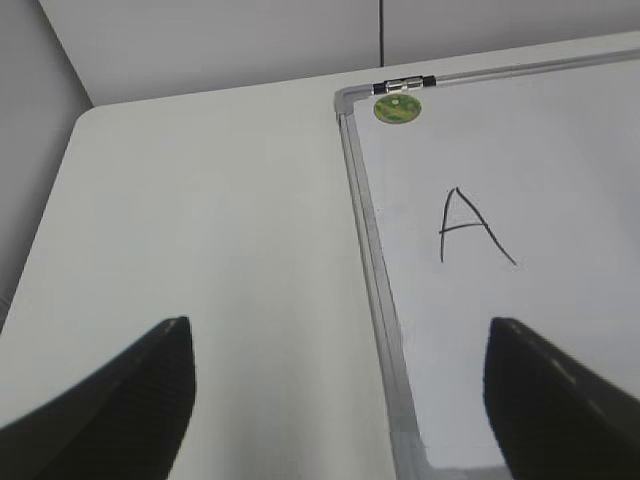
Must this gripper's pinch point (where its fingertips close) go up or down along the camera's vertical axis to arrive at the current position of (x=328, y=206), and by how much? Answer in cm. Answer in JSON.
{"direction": "up", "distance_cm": 4.8}

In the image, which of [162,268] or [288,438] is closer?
[288,438]

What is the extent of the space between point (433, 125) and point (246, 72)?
10.25 inches

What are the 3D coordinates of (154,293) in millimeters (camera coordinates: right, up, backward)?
(-145, -61, -434)

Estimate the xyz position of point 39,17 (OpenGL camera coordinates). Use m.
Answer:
(-0.329, 0.242, -0.582)

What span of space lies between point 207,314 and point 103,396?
1.114 ft

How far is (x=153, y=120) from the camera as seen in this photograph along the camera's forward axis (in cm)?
59.5

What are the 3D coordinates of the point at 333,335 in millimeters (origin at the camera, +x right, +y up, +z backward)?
(11, -89, -392)

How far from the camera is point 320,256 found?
44.3cm

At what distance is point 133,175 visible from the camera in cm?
53.5

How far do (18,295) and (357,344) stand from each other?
0.308 metres

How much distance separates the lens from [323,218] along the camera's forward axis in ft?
1.545

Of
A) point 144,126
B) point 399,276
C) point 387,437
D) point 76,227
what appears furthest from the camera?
point 144,126

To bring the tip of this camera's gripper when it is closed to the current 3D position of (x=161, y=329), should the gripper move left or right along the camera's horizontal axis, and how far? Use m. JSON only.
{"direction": "left", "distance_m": 0.038}

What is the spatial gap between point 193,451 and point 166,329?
10.88 inches

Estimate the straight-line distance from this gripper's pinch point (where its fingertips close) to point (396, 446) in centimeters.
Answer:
24.7

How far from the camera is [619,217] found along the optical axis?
436 mm

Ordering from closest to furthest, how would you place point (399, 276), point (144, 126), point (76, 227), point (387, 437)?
1. point (387, 437)
2. point (399, 276)
3. point (76, 227)
4. point (144, 126)

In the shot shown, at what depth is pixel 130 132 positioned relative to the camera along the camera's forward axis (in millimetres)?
585

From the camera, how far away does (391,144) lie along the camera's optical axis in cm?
52.2

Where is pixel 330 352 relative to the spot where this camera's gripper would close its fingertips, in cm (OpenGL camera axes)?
(0.6, -6.9, -26.3)

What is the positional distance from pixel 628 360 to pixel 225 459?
293 millimetres

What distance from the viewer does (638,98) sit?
532 millimetres

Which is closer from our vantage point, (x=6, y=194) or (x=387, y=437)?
(x=387, y=437)

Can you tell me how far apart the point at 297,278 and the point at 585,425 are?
358 millimetres

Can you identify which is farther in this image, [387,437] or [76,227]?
[76,227]

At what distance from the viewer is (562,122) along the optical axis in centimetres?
51.9
